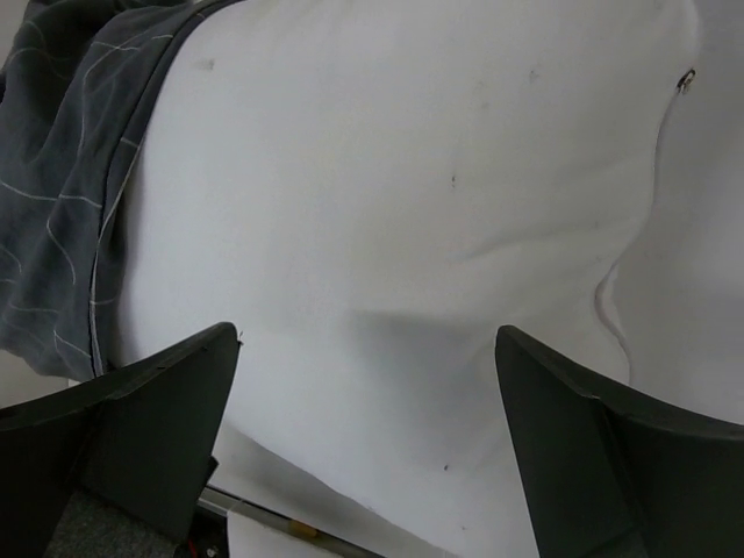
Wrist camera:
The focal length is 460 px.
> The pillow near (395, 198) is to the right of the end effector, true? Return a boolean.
True
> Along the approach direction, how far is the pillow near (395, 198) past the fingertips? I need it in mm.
74 millimeters.
